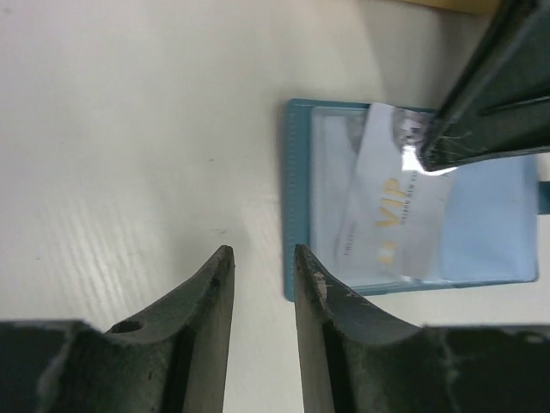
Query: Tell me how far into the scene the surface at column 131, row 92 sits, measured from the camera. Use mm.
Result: 175
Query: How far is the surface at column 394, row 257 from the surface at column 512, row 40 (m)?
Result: 0.112
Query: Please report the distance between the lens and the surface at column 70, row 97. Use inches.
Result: 6.6
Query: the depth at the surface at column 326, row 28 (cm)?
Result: 20.0
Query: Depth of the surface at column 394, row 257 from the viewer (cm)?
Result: 20.1
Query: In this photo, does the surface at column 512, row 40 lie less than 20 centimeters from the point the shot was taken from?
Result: yes
